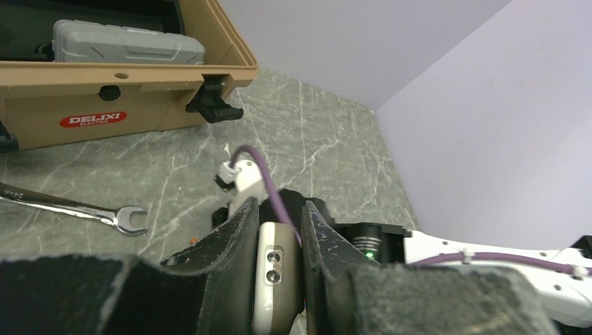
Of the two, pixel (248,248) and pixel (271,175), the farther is pixel (271,175).
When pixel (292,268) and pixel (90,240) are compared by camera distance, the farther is pixel (90,240).
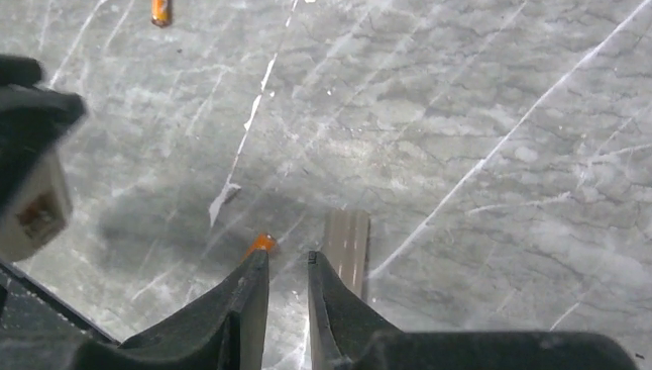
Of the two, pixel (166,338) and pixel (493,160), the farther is pixel (493,160).
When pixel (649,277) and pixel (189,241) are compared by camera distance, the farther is pixel (189,241).
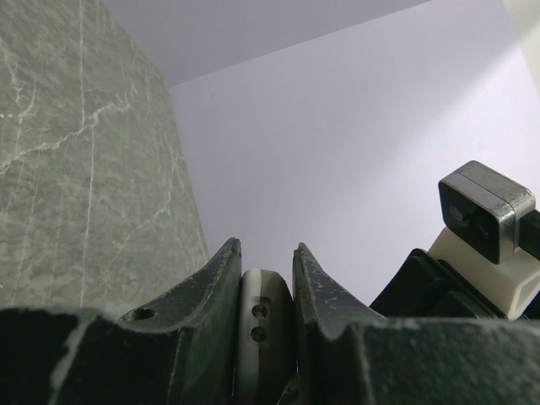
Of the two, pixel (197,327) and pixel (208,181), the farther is pixel (208,181).
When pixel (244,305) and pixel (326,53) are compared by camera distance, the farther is pixel (326,53).
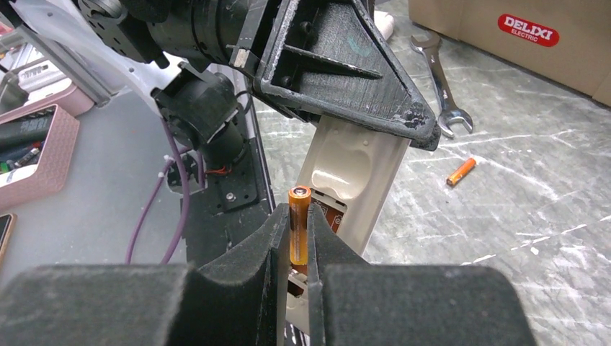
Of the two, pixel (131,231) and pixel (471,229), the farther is pixel (131,231).
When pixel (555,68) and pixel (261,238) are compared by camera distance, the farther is pixel (555,68).
